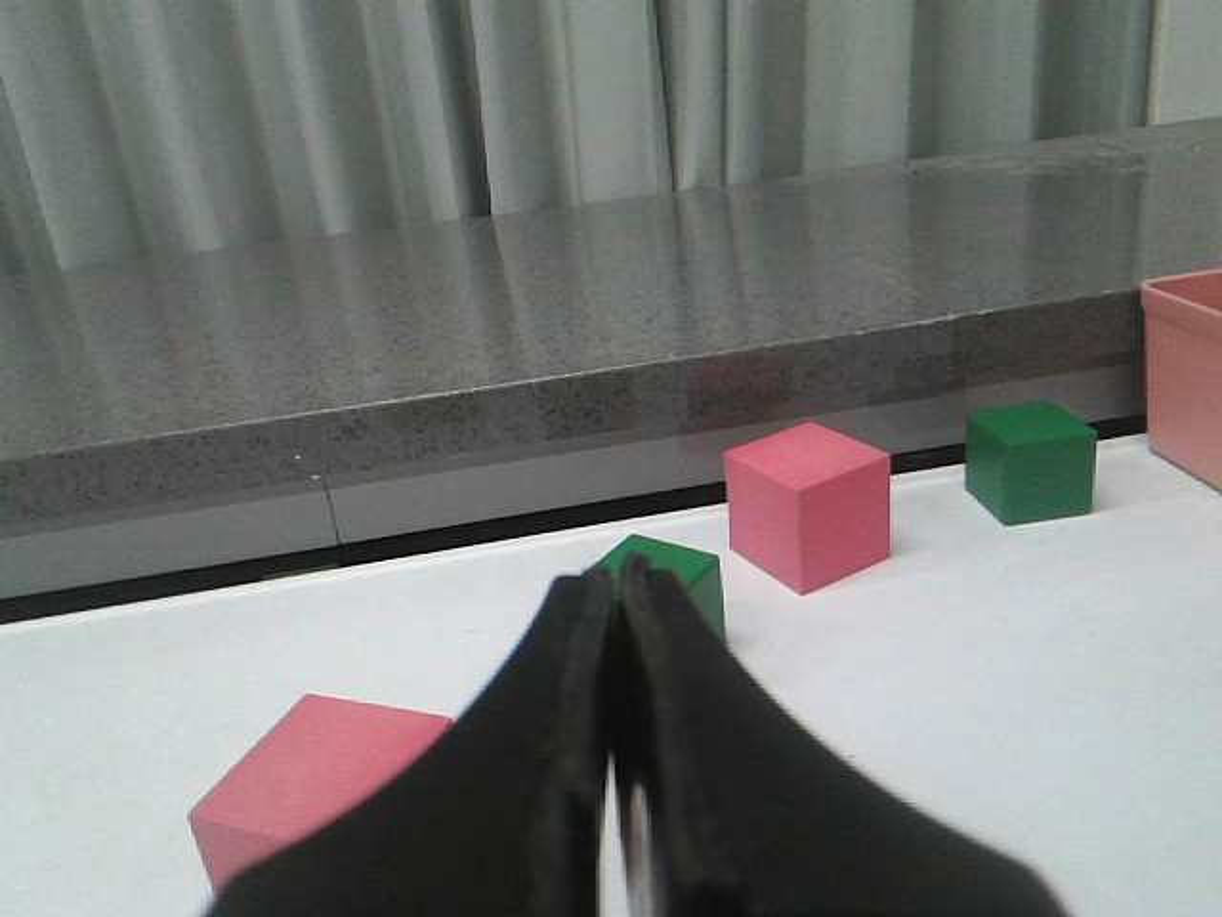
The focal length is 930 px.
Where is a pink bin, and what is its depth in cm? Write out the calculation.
Location: (1180, 304)
Endpoints: (1181, 276), (1181, 465)
Size in the image = 465 - 276 = 189 px
Actual size ≈ 10.7 cm
Depth = focal length × actual size / size in the image = 930 × 10.7 / 189 = 52.7 cm
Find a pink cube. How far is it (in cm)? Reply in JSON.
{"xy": [808, 488], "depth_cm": 44.9}
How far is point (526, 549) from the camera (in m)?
0.543
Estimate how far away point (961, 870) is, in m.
0.060
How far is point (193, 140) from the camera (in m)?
1.040
